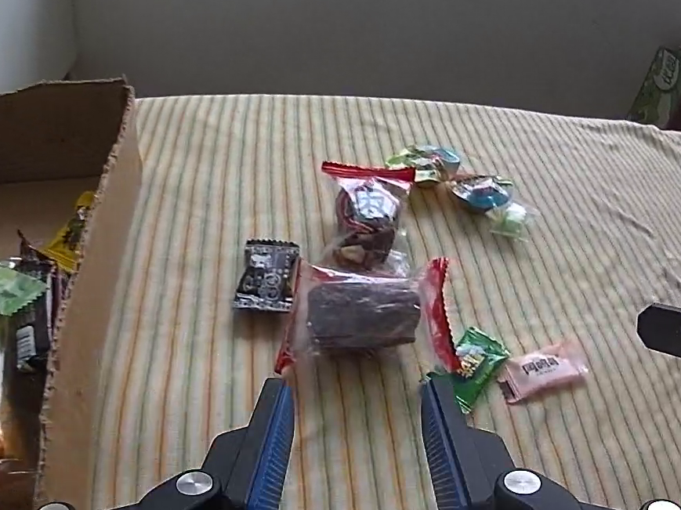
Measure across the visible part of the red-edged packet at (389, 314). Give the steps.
Physical size ≈ 6.7 cm
Edge pixels: (289, 316), (446, 314)
Apparent size = sqrt((446 - 289)^2 + (316 - 314)^2) = 157 px
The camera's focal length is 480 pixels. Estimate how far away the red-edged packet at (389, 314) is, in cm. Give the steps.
Depth = focal length * physical size / apparent size = 480 * 6.7 / 157 = 20.5 cm
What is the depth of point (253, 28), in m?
0.69
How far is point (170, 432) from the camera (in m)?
0.17
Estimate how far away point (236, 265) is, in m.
0.24
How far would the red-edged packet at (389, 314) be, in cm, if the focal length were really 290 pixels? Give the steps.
Depth = focal length * physical size / apparent size = 290 * 6.7 / 157 = 12.4 cm
